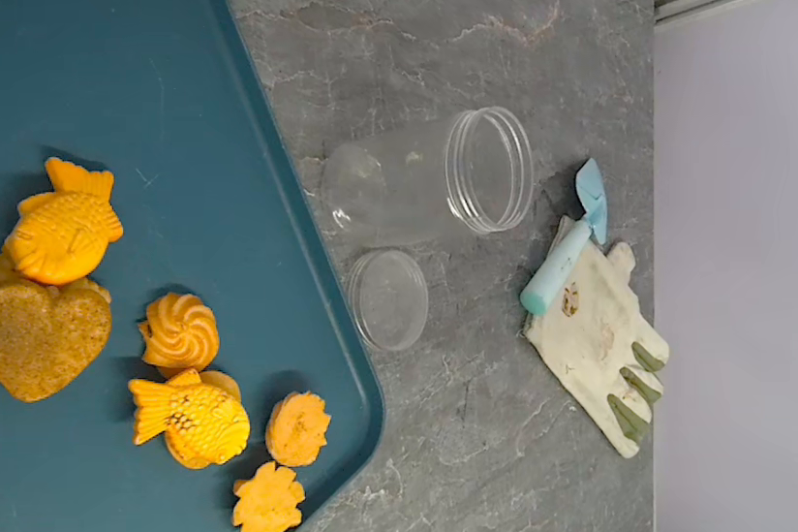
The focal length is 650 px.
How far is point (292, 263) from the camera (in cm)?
38.7
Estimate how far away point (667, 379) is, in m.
0.824
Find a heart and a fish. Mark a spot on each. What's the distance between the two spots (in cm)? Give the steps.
Heart: pixel (43, 328), depth ≈ 26.8 cm
Fish: pixel (68, 226), depth ≈ 27.7 cm
Difference in the image plane ≈ 4.1 cm
Depth difference = 27.7 - 26.8 = 0.9 cm
Distance = √(difference in the image plane² + depth difference²) = √(4.1² + 0.9²) = 4.2 cm
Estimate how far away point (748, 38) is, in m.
0.766
